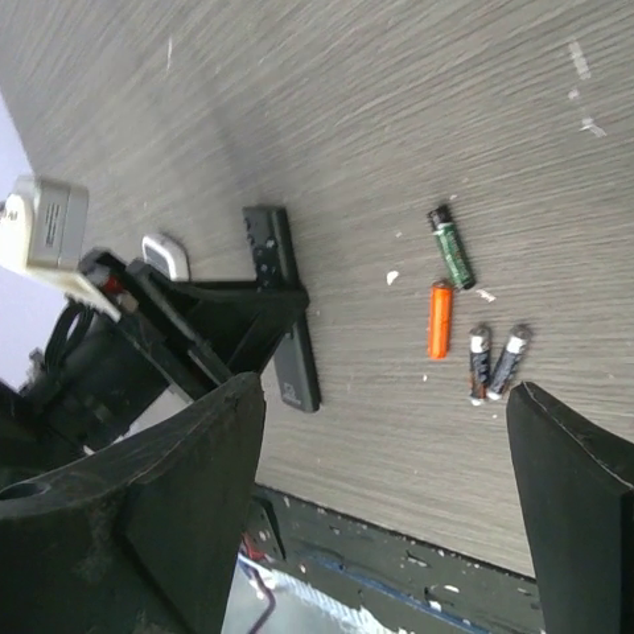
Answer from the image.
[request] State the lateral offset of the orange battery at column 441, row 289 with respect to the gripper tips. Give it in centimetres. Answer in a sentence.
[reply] Seen from the wrist camera, the orange battery at column 441, row 289 is offset from the fingertips by 2.6 centimetres right.
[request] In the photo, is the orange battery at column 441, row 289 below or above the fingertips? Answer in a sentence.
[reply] The orange battery at column 441, row 289 appears above the fingertips in the photo.
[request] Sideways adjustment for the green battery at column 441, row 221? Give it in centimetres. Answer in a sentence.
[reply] To be in line with the green battery at column 441, row 221, the fingertips should slide 2.5 centimetres right.
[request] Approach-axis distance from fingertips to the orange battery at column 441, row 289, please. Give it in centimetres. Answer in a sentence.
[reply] The fingertips would draw level with the orange battery at column 441, row 289 after a forward move of 11.8 centimetres.
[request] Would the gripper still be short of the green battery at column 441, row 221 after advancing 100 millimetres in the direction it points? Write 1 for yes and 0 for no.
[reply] 1
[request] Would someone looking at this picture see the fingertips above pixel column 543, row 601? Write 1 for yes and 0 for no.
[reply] 1.
